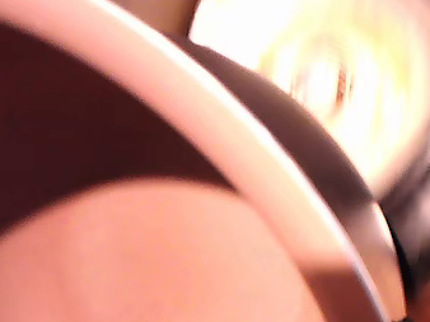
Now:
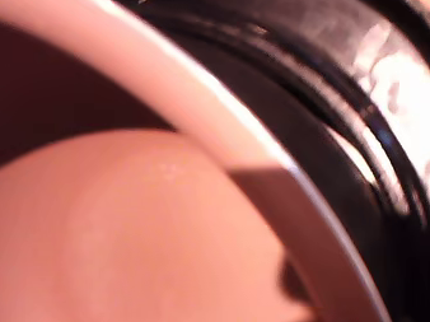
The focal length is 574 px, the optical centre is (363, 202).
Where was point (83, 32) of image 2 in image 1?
moved
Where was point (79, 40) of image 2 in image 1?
moved
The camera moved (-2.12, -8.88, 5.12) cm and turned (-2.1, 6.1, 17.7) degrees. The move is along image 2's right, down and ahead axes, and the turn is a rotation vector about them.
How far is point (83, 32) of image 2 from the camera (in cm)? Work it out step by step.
Same point in image 1: it moved, so can't triangulate
Depth by eye ≈ 8.1 cm
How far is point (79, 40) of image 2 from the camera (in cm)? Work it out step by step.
Same point in image 1: it moved, so can't triangulate
Depth by eye ≈ 8.1 cm
